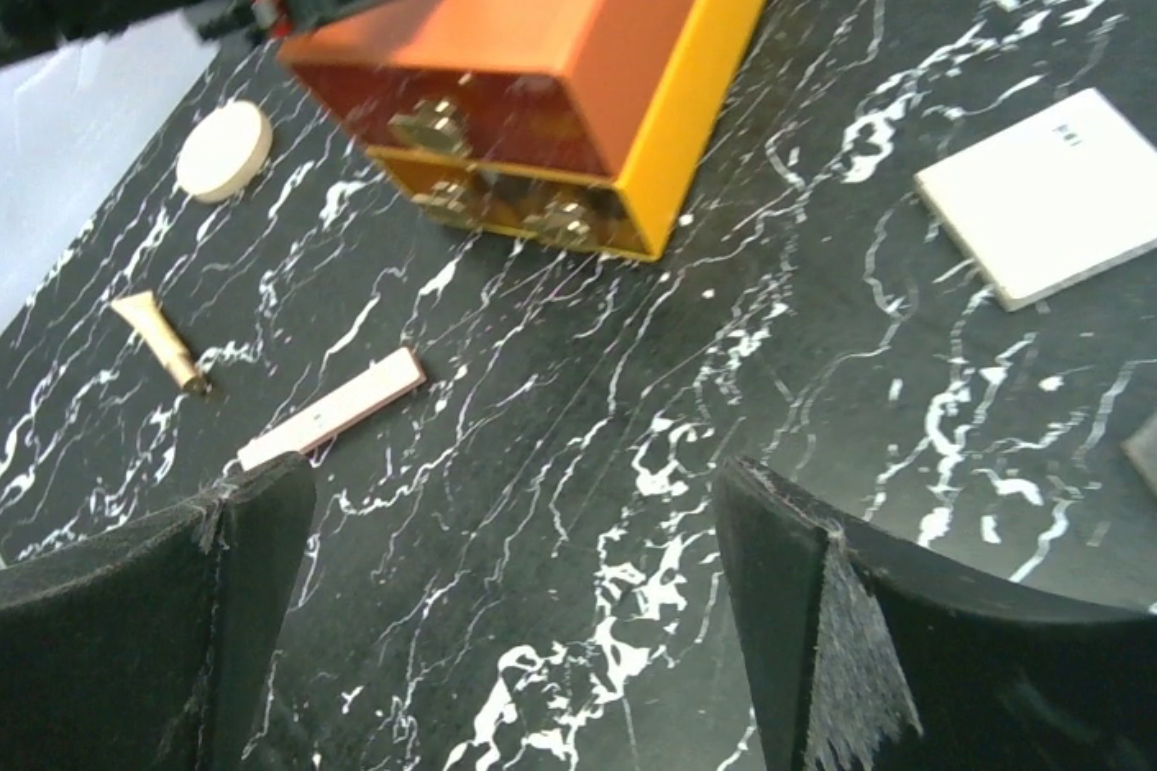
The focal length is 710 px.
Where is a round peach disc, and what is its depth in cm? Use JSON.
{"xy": [224, 151], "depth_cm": 56.5}
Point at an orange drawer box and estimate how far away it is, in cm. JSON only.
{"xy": [571, 82], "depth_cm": 27.8}
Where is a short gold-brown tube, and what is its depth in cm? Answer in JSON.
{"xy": [161, 342], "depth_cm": 50.9}
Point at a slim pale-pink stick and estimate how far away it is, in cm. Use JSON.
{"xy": [329, 414], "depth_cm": 42.6}
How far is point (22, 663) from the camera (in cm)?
6.6
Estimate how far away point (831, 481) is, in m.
0.317
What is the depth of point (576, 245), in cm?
40.7
